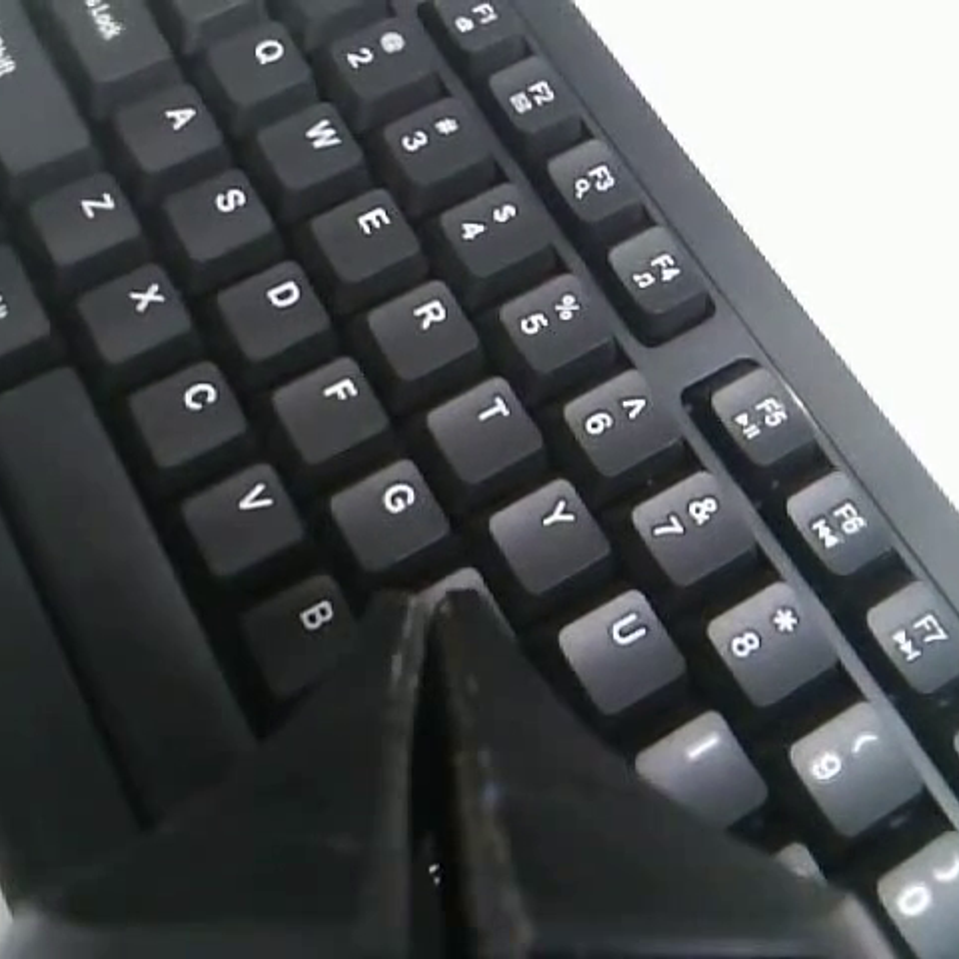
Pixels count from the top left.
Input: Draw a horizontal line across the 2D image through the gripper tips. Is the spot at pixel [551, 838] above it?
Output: no
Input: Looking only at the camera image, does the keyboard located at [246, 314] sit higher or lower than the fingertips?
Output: higher
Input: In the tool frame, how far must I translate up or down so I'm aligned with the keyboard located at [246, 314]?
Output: up: 3.8 centimeters
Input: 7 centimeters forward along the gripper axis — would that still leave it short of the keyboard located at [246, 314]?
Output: no
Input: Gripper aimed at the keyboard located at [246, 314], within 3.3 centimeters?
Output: no
